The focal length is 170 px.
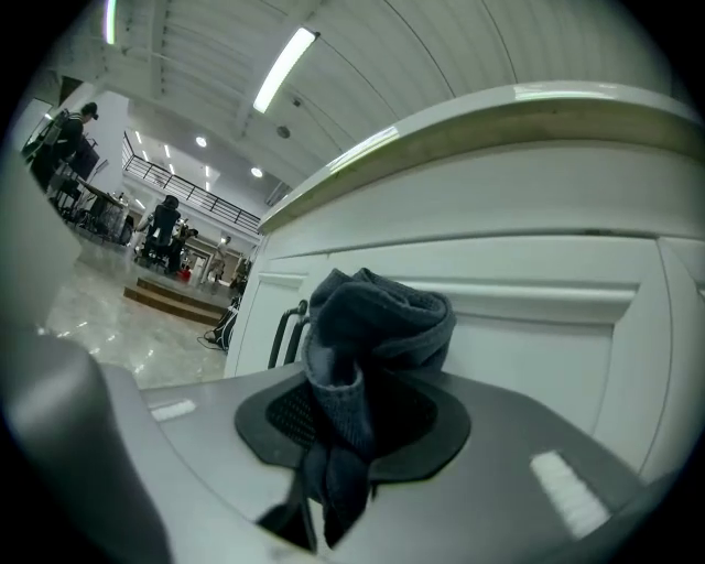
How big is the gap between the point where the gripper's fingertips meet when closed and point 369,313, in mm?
45

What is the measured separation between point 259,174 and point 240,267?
3.662 metres

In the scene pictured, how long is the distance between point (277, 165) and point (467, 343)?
342.3 centimetres

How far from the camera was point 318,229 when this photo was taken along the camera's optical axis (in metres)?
0.227

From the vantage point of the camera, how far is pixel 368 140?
0.164 meters

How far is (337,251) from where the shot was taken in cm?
18.4

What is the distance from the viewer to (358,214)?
0.580 ft

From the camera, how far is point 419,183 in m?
0.134

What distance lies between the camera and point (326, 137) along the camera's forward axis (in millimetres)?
1895

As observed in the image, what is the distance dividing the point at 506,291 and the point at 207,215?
8109 millimetres

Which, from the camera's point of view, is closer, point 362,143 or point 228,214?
point 362,143

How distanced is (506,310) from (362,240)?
126 mm

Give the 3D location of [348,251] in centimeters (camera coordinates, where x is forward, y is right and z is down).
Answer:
(16.7, -0.5, -2.8)

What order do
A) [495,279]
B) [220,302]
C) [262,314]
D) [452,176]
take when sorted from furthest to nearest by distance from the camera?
[220,302] → [262,314] → [452,176] → [495,279]

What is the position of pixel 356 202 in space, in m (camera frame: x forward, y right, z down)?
(0.188, 0.003, -0.092)

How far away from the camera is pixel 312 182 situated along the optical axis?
0.234 metres

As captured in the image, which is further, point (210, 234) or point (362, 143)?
point (210, 234)

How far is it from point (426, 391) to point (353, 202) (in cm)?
19.8

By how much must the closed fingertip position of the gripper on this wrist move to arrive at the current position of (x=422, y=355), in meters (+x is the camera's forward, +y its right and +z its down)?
(-0.027, 0.044, -0.012)

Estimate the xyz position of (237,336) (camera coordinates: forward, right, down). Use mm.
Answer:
(333, -275, 137)

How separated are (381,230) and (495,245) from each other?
91mm

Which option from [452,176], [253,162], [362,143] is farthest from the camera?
[253,162]

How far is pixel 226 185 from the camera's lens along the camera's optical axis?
499.6cm

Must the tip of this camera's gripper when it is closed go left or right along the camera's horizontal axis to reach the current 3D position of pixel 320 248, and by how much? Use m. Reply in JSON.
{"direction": "left", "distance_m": 0.036}

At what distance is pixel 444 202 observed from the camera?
11.1 centimetres

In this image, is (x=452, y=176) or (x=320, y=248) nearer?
(x=452, y=176)

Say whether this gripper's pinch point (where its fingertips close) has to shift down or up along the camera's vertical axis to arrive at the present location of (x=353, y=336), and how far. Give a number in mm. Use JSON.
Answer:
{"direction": "up", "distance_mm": 22}
